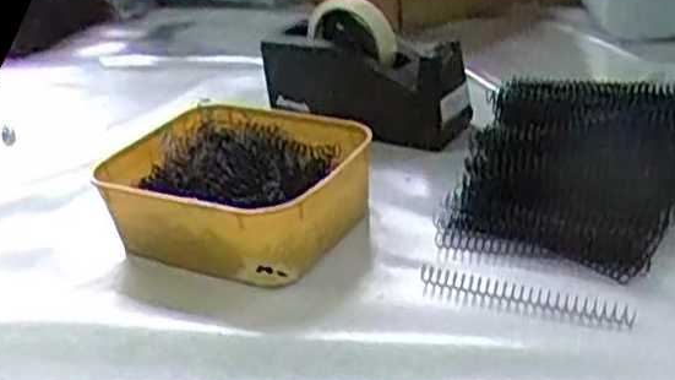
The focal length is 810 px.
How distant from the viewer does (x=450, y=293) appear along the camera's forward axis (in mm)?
572

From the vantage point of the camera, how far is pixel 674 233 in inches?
23.53

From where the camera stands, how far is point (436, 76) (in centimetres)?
74.0

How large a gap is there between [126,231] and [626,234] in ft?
1.281

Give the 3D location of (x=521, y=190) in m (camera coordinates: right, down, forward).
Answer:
(0.141, 0.000, 0.616)

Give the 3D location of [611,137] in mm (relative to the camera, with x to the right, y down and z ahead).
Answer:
(206, -39, 601)

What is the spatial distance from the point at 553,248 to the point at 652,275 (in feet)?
0.244

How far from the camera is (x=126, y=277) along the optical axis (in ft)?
2.164

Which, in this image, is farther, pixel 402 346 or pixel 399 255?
pixel 399 255

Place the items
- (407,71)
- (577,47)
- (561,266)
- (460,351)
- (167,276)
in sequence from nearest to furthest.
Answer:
(460,351)
(561,266)
(167,276)
(407,71)
(577,47)

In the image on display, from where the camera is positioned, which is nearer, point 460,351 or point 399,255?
point 460,351

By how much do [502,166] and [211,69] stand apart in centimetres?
49.5

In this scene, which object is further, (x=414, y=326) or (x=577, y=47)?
(x=577, y=47)

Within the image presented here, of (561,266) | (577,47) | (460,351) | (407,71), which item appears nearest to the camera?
(460,351)

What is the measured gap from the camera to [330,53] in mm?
796

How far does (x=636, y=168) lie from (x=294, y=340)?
0.903 ft

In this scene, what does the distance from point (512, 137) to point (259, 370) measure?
0.280 meters

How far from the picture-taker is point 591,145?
2.001 ft

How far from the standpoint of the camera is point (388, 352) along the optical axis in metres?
0.517

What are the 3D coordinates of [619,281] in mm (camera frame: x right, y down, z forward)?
(195, 63, 550)

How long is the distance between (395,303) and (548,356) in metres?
0.116

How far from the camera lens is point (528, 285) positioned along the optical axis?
55.2 centimetres

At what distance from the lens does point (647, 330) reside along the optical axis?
19.73 inches
